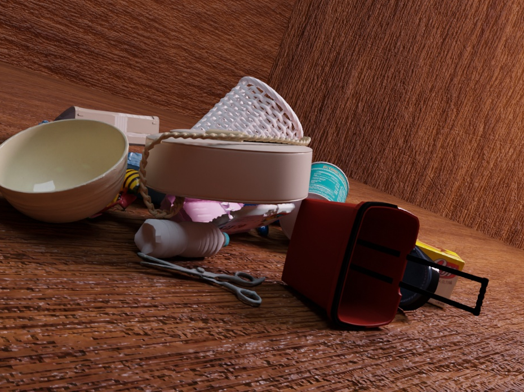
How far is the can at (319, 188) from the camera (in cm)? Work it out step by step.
Edges: (278, 220), (345, 175)
Real span parallel to the image plane ≈ 14.1 cm
Span in the image = √((345 − 278)² + (220 − 175)²) = 81 px
Focal length ≈ 520 px
Distance = focal length × real span ÷ span in the image = 520 × 14.1 ÷ 81 = 90.5 cm
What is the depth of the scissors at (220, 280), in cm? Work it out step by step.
Edges: (137, 253), (260, 284)
Real span parallel to the image plane ≈ 14.3 cm
Span in the image = √((260 − 137)² + (284 − 253)²) = 127 px
Distance = focal length × real span ÷ span in the image = 520 × 14.3 ÷ 127 = 58.6 cm
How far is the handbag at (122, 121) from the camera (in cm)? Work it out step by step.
Edges: (54, 119), (158, 132)
Real span parallel to the image plane ≈ 20.1 cm
Span in the image = √((158 − 54)² + (132 − 119)²) = 105 px
Distance = focal length × real span ÷ span in the image = 520 × 20.1 ÷ 105 = 99.5 cm
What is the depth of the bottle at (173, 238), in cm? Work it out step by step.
Edges: (134, 236), (224, 242)
Real span parallel to the image plane ≈ 10.8 cm
Span in the image = √((224 − 134)² + (242 − 236)²) = 90 px
Distance = focal length × real span ÷ span in the image = 520 × 10.8 ÷ 90 = 62.4 cm
